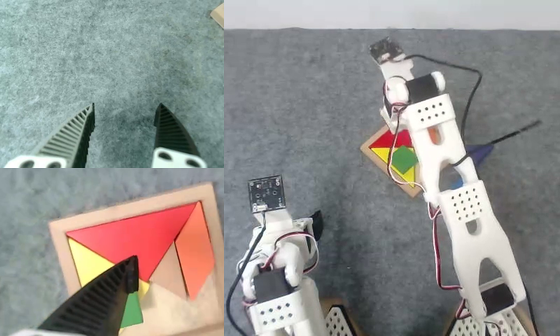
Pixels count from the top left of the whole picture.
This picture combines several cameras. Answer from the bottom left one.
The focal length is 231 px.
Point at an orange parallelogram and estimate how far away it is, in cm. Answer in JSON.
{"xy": [195, 252], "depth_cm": 17.1}
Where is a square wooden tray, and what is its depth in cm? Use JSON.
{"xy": [139, 204], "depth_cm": 16.5}
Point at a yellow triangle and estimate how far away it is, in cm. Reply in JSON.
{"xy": [90, 262], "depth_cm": 16.8}
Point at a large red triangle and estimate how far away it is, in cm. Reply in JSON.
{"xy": [139, 237], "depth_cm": 16.7}
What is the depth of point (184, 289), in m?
0.178
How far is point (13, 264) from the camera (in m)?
0.179
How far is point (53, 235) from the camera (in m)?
0.168
